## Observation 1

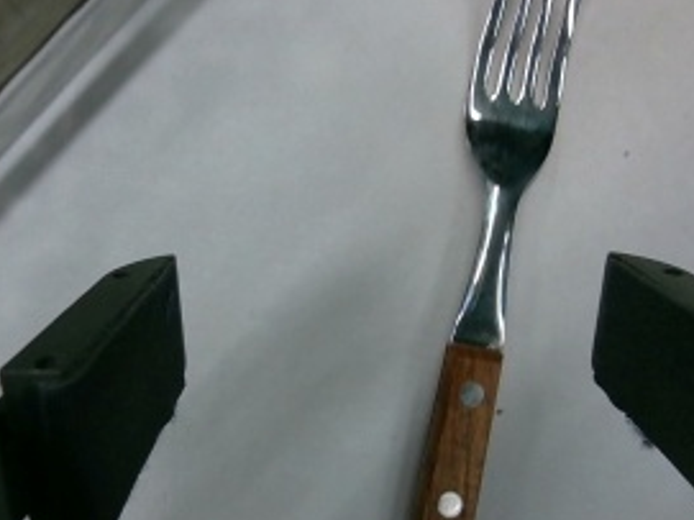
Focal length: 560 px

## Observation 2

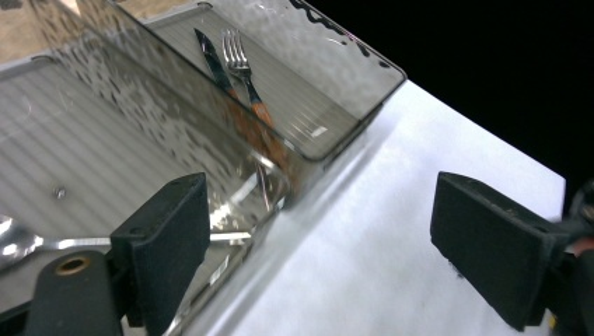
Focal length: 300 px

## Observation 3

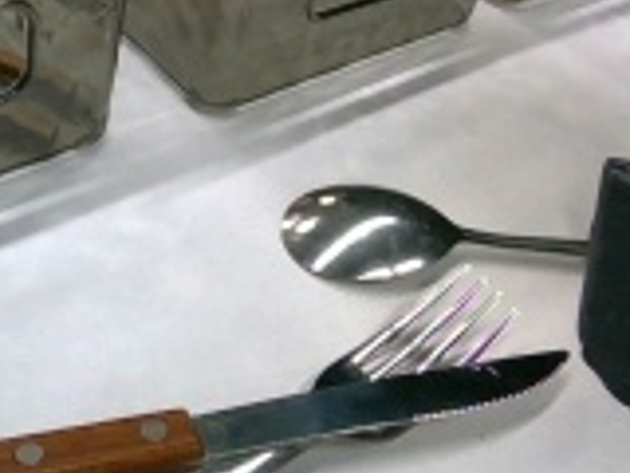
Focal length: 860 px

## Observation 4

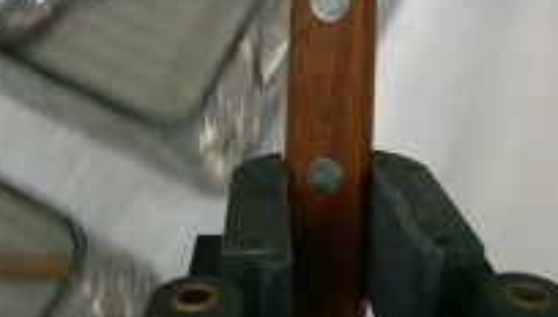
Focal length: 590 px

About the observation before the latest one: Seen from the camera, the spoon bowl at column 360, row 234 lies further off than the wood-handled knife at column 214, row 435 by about 71mm.
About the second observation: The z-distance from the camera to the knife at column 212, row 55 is 330mm.
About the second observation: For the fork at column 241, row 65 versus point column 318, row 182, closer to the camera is point column 318, row 182.
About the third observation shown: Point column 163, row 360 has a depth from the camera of 215mm.
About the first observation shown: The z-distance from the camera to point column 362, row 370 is 143mm.
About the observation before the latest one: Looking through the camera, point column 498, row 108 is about 337mm away.
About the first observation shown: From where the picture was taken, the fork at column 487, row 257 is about 144mm away.
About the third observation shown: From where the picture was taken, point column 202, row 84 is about 280mm away.
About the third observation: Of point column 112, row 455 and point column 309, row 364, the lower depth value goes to point column 112, row 455.
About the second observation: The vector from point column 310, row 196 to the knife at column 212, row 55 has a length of 192mm.
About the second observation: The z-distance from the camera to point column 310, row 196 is 266mm.
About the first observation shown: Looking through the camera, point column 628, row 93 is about 145mm away.
